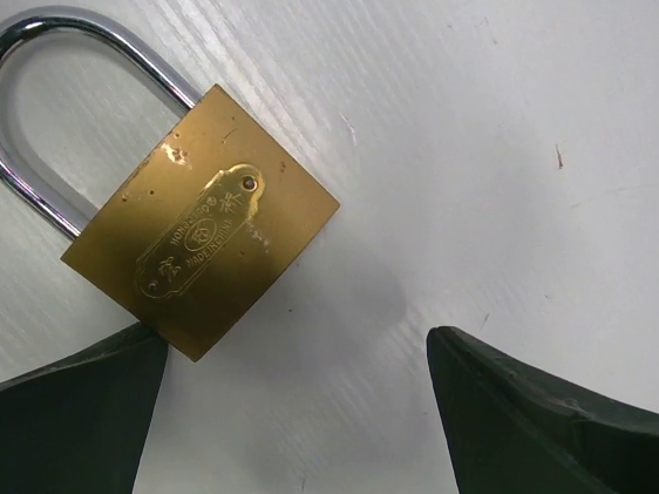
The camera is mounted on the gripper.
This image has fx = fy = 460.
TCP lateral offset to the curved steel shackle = Left: 3 inches
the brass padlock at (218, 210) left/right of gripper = Left
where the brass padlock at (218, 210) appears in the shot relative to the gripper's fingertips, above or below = Above
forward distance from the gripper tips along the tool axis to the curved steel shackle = 2 inches
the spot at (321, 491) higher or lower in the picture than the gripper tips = Lower
